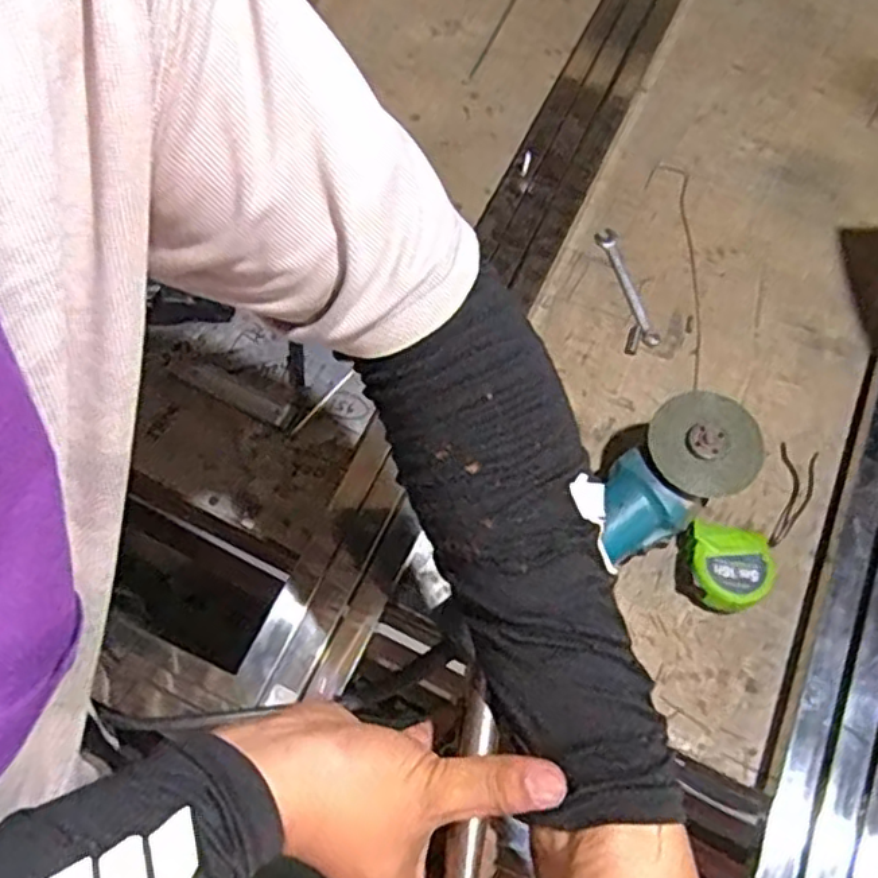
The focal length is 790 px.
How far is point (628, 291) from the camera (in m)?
0.776
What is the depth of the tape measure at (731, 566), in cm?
65.2
